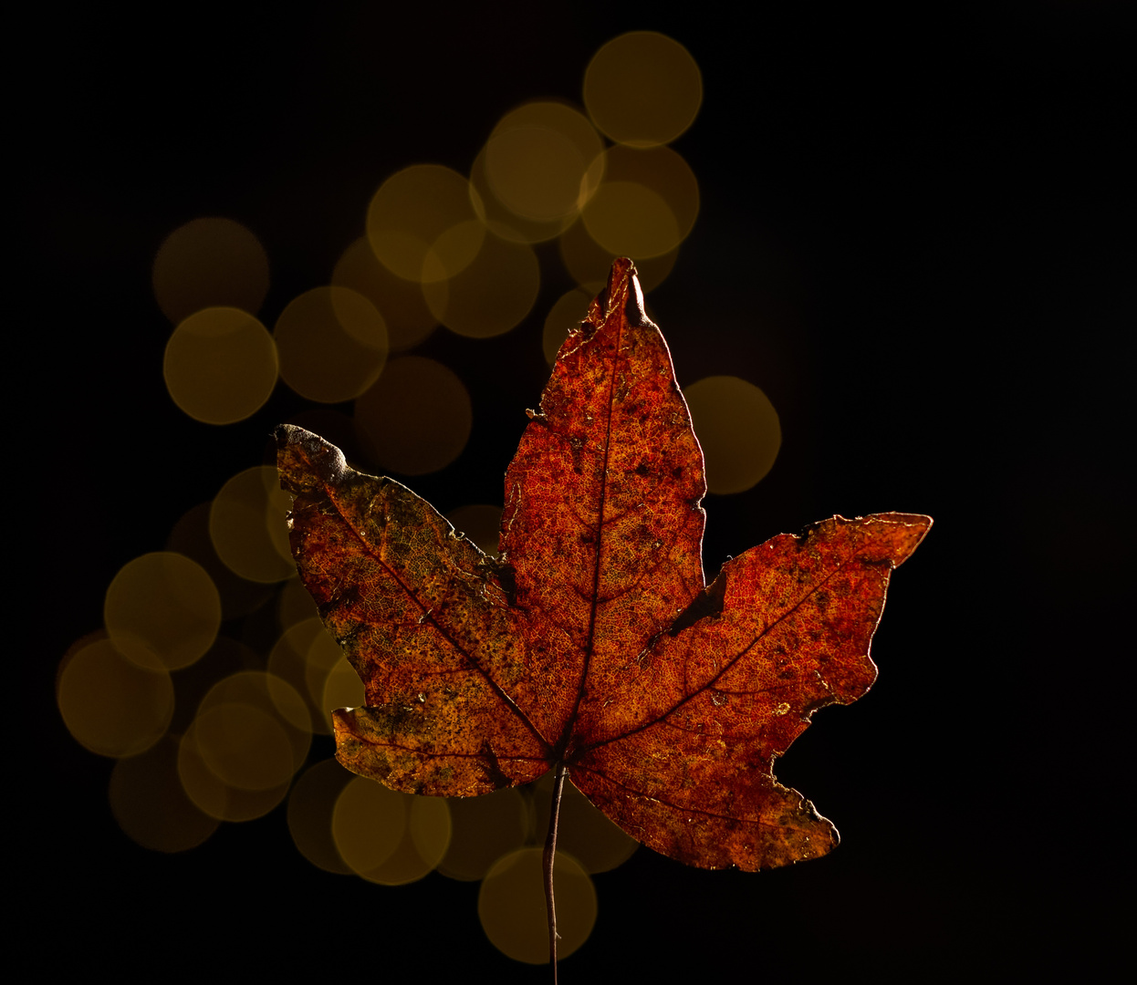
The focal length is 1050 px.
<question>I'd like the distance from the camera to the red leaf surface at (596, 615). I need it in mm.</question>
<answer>About 152 mm</answer>
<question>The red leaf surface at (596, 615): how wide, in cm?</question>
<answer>About 8.5 cm</answer>
